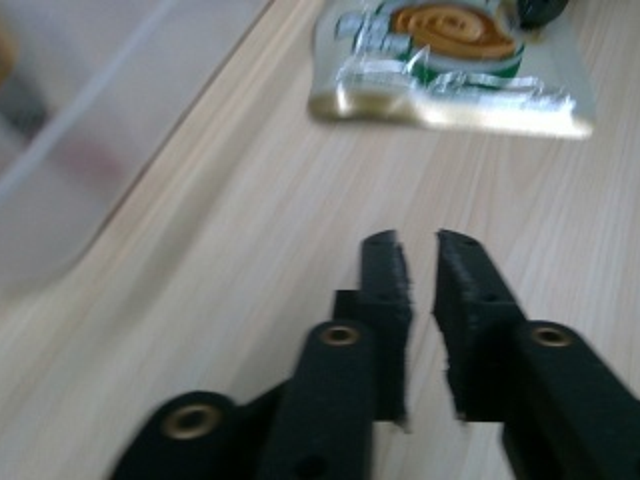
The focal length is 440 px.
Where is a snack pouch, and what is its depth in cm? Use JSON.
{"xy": [435, 65], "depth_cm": 18.7}
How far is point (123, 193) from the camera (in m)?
0.151
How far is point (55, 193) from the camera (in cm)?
11.5
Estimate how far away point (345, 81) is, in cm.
18.6
